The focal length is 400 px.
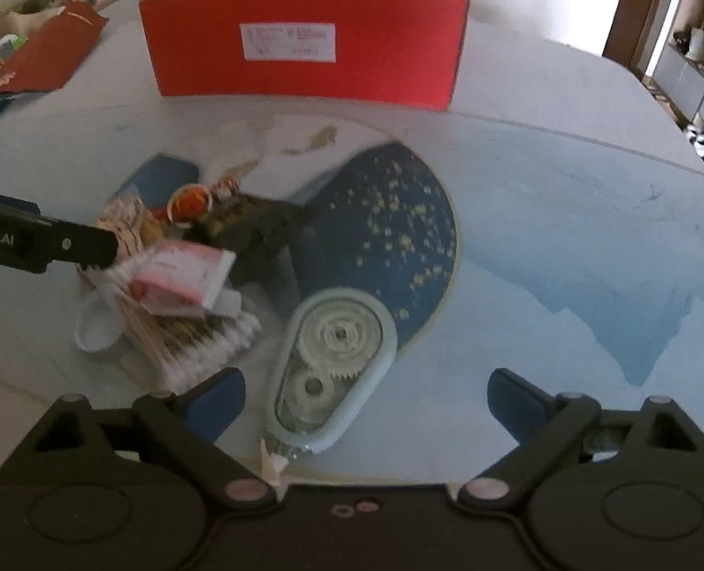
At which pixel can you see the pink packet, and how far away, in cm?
[182,281], 16.2 cm

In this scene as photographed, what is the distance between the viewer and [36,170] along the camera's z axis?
11.37 inches

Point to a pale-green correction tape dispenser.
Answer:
(330,369)

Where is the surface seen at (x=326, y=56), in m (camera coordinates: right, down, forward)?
(-0.022, -0.185, 0.293)

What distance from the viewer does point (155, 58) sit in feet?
0.998

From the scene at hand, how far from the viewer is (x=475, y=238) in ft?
0.782

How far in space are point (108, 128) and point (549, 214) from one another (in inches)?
15.21

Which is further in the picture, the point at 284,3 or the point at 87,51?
the point at 87,51

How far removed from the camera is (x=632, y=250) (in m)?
0.236

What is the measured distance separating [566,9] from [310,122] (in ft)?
3.684

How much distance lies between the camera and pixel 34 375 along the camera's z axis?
18.0 cm

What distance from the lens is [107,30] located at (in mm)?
516

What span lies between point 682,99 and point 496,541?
294.4 cm

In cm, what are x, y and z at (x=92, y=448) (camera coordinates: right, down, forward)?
(-4.9, 3.1, 6.1)

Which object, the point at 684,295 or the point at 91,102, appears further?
the point at 91,102

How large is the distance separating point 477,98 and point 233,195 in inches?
9.89

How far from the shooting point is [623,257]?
0.763ft

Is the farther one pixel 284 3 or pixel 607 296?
pixel 284 3

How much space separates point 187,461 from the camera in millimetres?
63
